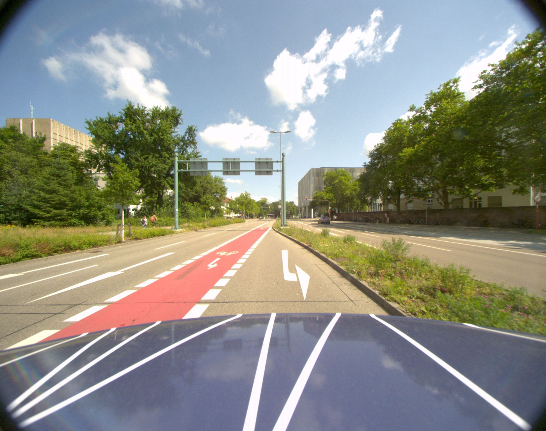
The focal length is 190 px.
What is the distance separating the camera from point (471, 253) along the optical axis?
333 inches

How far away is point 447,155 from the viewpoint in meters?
19.6

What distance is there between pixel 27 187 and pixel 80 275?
23260 millimetres

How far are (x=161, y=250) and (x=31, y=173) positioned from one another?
82.6ft

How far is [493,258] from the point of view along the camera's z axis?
728 centimetres

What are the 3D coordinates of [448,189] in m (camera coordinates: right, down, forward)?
(25.22, -4.06, 27.76)

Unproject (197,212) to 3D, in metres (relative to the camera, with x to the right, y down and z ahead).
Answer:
(-15.19, -0.95, 37.83)

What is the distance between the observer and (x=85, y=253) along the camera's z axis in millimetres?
9204

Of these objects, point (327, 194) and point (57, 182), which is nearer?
point (57, 182)

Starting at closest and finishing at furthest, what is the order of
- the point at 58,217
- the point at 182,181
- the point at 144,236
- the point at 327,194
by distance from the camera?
1. the point at 144,236
2. the point at 58,217
3. the point at 182,181
4. the point at 327,194

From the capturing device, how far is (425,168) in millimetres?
20871

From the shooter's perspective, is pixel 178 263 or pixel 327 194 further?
pixel 327 194

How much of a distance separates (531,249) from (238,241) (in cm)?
1581

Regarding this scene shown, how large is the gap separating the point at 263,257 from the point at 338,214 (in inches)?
2019

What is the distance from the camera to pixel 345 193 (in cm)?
5556

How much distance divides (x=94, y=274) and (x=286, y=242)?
829 cm

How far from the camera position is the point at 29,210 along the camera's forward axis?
55.8 ft

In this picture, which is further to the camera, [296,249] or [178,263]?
[296,249]

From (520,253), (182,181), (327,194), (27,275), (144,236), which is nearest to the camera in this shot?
(27,275)

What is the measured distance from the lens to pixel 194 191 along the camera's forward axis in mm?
38445

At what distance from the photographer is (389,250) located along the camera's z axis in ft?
18.2

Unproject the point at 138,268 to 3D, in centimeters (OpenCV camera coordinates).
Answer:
(-470, 174, 665)

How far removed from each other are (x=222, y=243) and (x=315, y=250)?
6480mm
